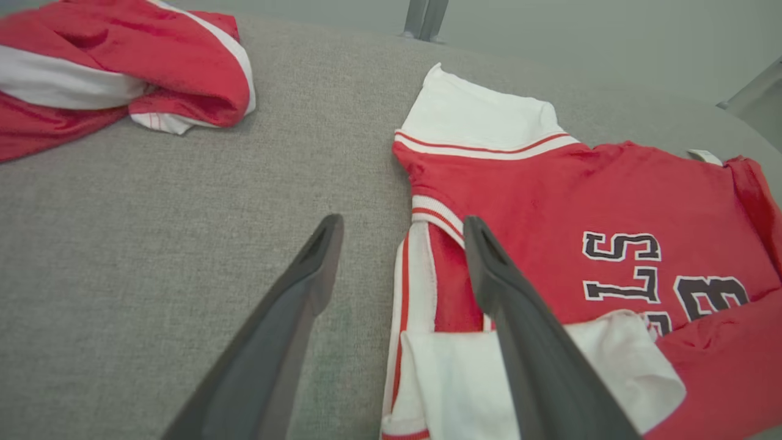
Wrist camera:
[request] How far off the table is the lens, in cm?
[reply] 16.4 cm
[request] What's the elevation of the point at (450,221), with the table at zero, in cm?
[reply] 2.3 cm
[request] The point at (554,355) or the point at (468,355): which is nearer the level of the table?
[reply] the point at (468,355)
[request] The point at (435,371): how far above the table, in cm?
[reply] 1.8 cm
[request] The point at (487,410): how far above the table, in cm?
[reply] 1.7 cm
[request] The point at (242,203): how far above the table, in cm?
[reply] 0.0 cm
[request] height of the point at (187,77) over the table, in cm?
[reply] 3.5 cm
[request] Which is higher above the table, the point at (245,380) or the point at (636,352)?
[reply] the point at (245,380)
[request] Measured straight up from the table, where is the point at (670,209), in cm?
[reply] 0.0 cm
